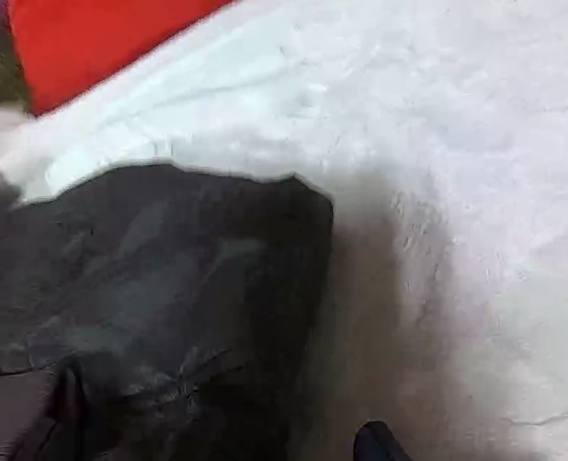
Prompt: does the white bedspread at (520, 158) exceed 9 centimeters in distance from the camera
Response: Yes.

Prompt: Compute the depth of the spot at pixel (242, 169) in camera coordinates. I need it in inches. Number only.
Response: 8.6

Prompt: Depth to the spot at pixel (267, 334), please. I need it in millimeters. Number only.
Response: 126

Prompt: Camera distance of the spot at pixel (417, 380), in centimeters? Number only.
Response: 12.8

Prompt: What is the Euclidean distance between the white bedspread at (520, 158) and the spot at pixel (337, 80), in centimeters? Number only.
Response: 11.0

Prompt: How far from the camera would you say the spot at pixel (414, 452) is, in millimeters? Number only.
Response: 115

